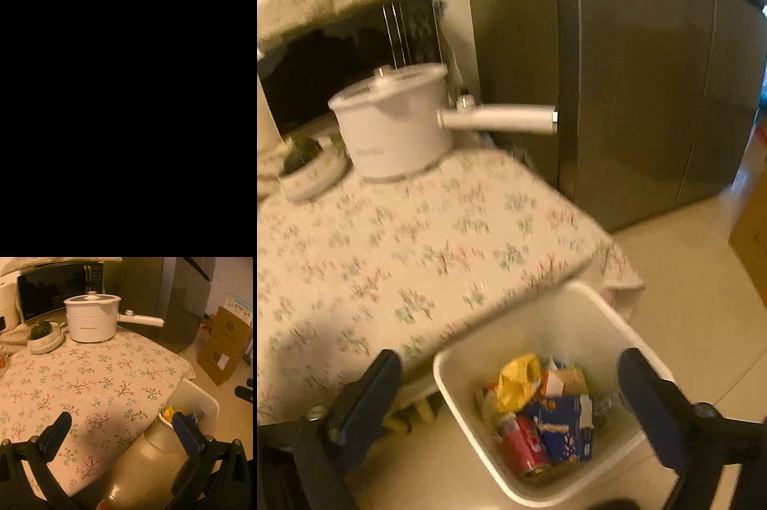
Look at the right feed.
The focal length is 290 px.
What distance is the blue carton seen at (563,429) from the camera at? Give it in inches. Approximately 13 in.
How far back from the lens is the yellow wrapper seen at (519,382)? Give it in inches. Somewhere near 15 in.
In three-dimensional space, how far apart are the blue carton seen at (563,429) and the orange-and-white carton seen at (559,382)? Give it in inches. I'd say 4 in.
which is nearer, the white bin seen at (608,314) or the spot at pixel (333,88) The white bin seen at (608,314), I think.
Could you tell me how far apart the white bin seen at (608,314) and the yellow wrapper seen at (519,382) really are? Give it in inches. 6 in
